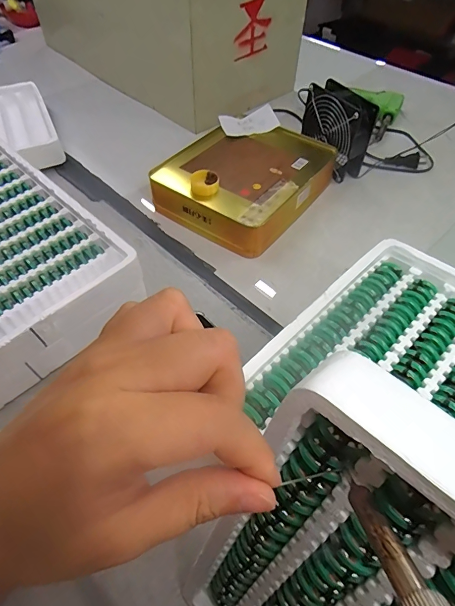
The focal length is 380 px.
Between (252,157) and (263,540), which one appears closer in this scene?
(263,540)

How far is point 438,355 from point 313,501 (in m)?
0.189

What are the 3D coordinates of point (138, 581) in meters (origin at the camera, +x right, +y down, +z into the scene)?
(-0.071, 0.221, 0.303)

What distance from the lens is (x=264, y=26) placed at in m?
0.695

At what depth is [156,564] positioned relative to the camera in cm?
30.9

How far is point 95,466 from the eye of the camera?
9.9 cm

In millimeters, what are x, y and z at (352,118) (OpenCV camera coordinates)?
(182, -270, 559)

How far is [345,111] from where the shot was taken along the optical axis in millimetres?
571

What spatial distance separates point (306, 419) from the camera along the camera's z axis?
0.161m

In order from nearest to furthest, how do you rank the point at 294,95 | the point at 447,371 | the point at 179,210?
the point at 447,371 < the point at 179,210 < the point at 294,95

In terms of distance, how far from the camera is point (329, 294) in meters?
0.328

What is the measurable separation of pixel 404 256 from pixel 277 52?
0.607 meters

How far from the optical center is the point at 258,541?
0.690 feet

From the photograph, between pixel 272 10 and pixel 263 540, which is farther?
pixel 272 10

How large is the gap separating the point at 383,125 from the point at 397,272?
51.0 cm

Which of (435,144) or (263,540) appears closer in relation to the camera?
(263,540)

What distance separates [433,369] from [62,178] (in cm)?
61.0

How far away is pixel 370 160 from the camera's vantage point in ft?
2.193

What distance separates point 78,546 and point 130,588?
0.823ft

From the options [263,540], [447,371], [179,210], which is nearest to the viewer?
[263,540]

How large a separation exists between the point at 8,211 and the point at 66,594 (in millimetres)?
401

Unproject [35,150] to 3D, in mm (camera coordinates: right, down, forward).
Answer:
(-305, -242, 608)

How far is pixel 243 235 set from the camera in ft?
1.662
